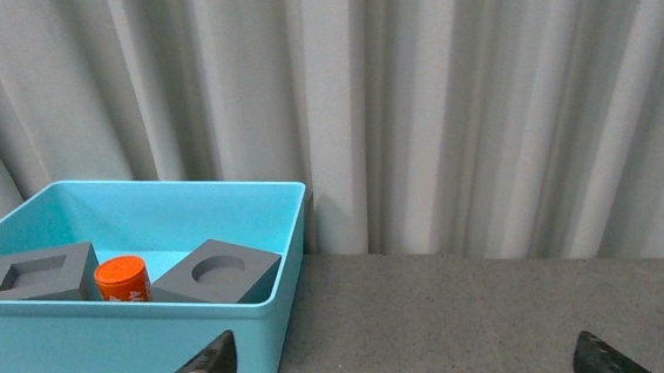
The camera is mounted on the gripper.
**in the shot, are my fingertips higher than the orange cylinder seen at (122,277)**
No.

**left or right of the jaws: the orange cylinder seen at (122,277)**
Pretty sure it's left.

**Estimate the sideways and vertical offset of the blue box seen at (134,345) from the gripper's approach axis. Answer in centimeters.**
The sideways and vertical offset from the gripper's axis to the blue box seen at (134,345) is 20.0 cm left and 21.0 cm down.

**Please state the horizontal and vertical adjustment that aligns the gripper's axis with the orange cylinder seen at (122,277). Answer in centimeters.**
It's 22.9 cm left and 18.0 cm down in the gripper's frame.

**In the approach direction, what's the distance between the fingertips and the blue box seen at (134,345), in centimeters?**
About 22.2 cm, forward only.

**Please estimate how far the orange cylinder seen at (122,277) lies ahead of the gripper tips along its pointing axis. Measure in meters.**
0.281 m from the fingertips.

